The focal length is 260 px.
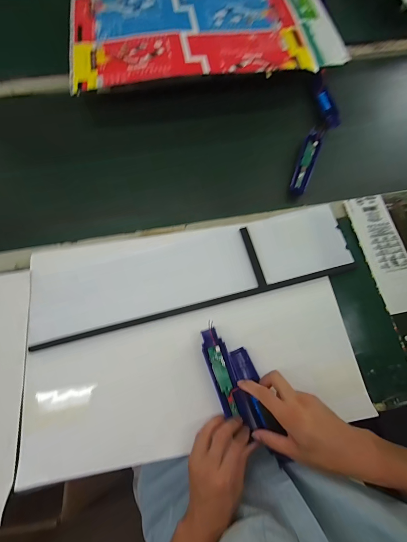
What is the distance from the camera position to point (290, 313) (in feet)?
1.59

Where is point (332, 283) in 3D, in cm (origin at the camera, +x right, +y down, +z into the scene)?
(23.9, 2.3, 48.1)

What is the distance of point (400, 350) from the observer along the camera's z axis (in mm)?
448

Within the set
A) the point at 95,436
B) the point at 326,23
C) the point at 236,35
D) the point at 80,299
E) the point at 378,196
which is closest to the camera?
the point at 95,436

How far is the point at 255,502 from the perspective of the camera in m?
0.35

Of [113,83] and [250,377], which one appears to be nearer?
[250,377]

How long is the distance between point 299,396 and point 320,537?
135 mm

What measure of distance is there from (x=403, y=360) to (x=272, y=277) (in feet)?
0.85

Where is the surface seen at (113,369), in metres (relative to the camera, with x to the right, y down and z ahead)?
(-0.164, 0.180, 0.475)

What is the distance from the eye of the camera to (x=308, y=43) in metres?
0.60

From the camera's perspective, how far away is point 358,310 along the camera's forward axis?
1.535 ft

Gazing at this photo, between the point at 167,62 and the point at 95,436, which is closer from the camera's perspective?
the point at 95,436

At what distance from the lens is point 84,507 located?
0.64 m

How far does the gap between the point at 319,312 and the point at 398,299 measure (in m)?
0.15

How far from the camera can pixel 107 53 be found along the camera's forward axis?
580mm

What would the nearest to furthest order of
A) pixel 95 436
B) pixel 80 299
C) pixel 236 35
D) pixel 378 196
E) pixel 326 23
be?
pixel 95 436 < pixel 80 299 < pixel 378 196 < pixel 236 35 < pixel 326 23

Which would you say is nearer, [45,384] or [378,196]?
[45,384]

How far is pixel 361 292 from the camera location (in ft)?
1.59

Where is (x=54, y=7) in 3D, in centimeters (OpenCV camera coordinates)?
(-45.8, -81.0, 79.5)

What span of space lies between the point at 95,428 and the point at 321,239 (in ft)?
1.70

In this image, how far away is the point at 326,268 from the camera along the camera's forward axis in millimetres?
499

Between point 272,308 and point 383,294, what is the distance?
0.666ft

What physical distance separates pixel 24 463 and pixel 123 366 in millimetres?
186
